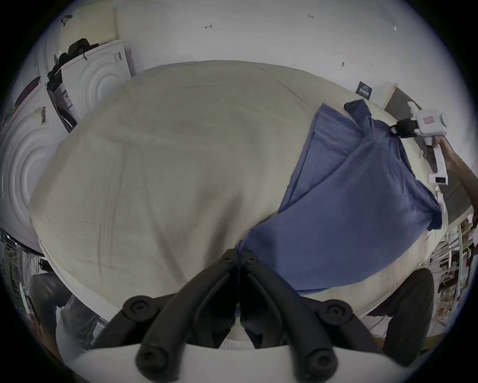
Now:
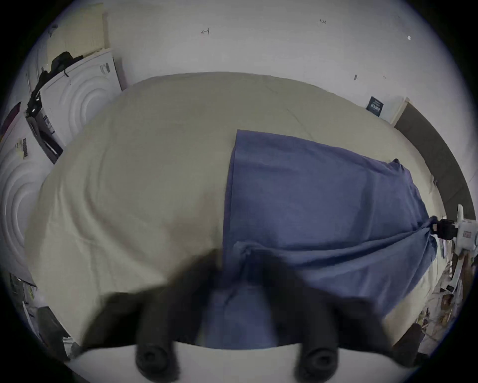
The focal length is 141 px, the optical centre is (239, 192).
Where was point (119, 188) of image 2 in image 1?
[157, 114]
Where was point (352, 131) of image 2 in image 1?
[333, 98]
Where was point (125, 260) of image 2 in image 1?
[162, 144]
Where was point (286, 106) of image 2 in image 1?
[278, 80]
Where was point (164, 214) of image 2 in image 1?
[197, 118]
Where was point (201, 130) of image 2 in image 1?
[217, 87]
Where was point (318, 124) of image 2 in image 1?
[302, 90]
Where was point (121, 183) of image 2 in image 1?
[159, 112]
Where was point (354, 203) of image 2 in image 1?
[329, 127]
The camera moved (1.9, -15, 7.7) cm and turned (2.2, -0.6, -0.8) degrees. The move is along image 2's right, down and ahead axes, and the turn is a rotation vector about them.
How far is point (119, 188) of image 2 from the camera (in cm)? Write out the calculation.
Match in image 1: (157, 114)
Lens distortion: too large to triangulate
Depth by eye ≈ 16.6 cm
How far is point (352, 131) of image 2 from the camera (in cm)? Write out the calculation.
Match in image 1: (333, 98)
Lens distortion: too large to triangulate
Depth by eye ≈ 32.0 cm
